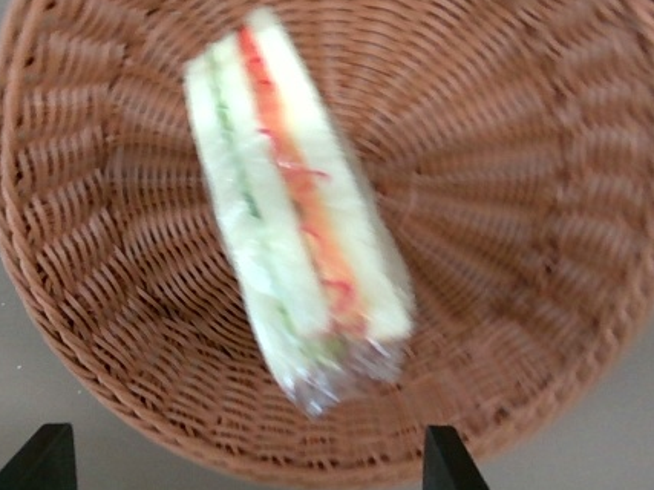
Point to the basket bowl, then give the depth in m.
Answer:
[526, 161], 0.284 m

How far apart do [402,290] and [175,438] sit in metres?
0.149

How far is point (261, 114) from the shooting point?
21.8 cm

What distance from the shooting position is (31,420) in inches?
13.09

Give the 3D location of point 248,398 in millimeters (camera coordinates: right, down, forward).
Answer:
(-40, 79, 302)

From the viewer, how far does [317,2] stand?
26.5 centimetres

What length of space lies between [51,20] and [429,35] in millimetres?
159

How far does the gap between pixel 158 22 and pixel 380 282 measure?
6.42 inches

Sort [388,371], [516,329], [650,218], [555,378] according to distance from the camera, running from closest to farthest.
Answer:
1. [388,371]
2. [650,218]
3. [555,378]
4. [516,329]

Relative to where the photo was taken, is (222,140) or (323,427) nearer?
(222,140)

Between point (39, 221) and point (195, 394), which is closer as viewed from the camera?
point (39, 221)

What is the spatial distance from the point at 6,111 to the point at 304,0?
0.134 meters

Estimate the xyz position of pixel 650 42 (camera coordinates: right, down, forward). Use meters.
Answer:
(0.122, -0.077, 0.229)

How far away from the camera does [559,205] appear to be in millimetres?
285

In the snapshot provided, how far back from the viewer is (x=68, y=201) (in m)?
0.266

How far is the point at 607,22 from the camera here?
23.8 centimetres

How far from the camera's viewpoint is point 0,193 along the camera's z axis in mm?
245

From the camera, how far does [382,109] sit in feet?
0.915
